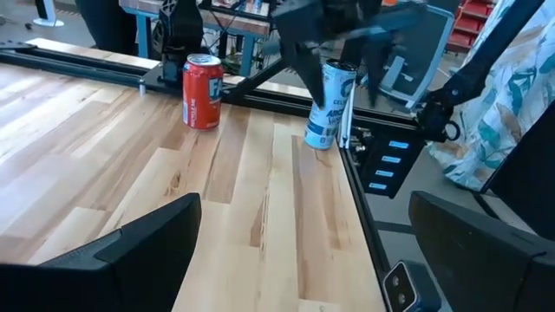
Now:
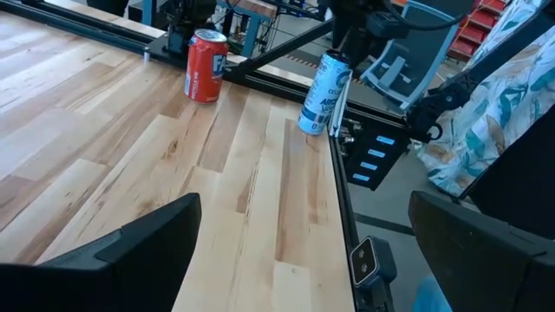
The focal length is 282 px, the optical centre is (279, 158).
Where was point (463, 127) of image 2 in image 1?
[474, 119]
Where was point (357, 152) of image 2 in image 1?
[371, 160]
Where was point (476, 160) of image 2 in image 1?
[493, 152]
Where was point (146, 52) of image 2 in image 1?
[141, 84]
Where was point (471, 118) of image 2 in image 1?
[481, 108]
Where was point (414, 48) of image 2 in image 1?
[412, 46]
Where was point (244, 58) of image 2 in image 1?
[242, 78]
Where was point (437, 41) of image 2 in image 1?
[435, 36]
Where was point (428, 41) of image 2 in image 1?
[425, 37]
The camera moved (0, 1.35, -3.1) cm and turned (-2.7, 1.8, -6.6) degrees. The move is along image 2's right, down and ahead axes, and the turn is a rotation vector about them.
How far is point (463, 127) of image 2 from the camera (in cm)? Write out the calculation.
Same point in image 1: (474, 119)
Lens distortion: small
Without the rotation = (474, 119) rotated by (2.7, -1.8, 6.6) degrees = (466, 128)
Disparity in x = 466 − 463 = 3 px, too small to triangulate
Depth ≈ 219.3 cm
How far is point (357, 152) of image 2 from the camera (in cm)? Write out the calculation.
Same point in image 1: (371, 160)
Lens distortion: small
Without the rotation = (371, 160) rotated by (2.7, -1.8, 6.6) degrees = (361, 157)
Disparity in y = 157 − 152 = 5 px, too small to triangulate
Depth ≈ 74.1 cm
